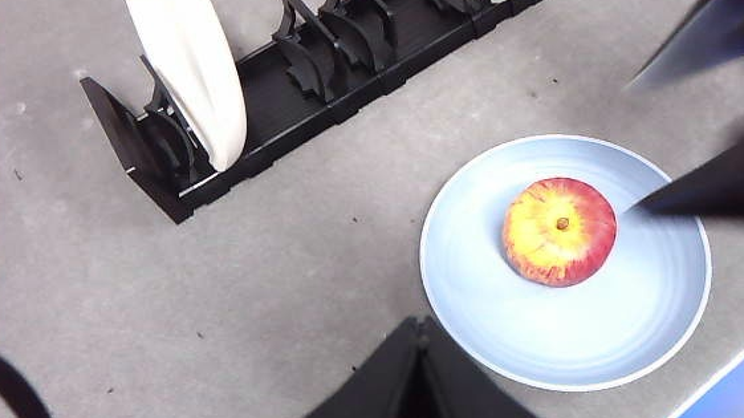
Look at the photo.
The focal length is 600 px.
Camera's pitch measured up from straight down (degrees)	32
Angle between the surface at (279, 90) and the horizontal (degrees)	0
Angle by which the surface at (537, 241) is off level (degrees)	27
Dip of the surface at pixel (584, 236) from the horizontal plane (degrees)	22
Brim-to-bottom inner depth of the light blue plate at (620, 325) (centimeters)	1.6
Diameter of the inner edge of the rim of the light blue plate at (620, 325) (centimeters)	18.7
